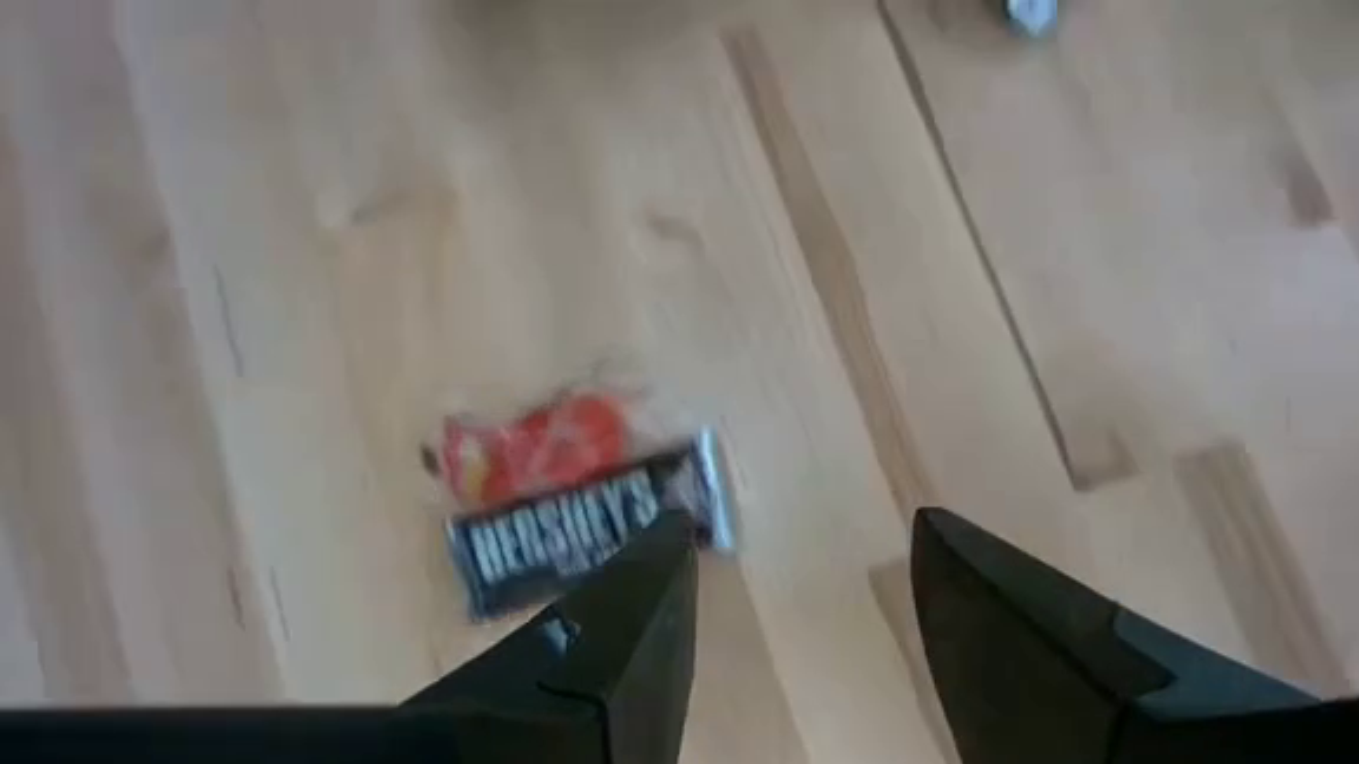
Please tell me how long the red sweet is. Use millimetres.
56mm
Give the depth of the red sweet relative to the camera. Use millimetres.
205mm
